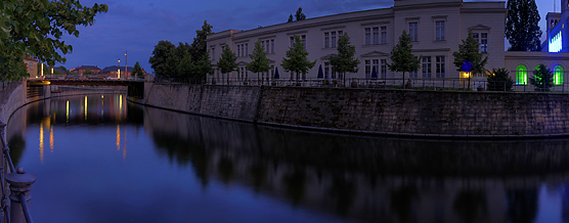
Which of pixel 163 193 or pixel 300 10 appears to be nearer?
pixel 163 193

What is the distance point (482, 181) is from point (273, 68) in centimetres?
4138

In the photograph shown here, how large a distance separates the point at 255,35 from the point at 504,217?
5143cm

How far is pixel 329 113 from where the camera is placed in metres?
28.5

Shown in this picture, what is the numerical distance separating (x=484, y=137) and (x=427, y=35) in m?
18.8

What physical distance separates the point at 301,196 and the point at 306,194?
0.75 ft

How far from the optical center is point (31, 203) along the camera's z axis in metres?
15.1

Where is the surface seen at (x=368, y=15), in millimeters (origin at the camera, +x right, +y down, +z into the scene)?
(8075, -8967, 42667)

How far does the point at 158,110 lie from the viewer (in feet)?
187

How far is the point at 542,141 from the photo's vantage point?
20.4 meters

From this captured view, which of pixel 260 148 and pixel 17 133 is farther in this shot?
pixel 17 133

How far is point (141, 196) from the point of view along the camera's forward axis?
15195mm

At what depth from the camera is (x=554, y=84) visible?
115 feet

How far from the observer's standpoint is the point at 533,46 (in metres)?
50.8

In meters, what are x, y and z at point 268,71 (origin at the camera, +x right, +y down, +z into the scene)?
(-0.96, -4.35, 51.54)

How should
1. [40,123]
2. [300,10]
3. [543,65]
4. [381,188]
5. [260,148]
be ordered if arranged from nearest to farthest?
[381,188]
[260,148]
[543,65]
[40,123]
[300,10]

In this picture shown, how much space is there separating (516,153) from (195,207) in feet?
41.5

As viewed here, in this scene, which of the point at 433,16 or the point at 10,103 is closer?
the point at 433,16

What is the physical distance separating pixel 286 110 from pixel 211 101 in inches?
543

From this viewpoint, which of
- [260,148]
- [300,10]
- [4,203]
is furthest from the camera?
[300,10]

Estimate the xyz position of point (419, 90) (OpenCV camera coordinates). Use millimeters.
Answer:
(7503, -1109, 24731)

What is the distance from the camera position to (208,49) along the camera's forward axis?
7230cm

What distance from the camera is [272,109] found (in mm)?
34356
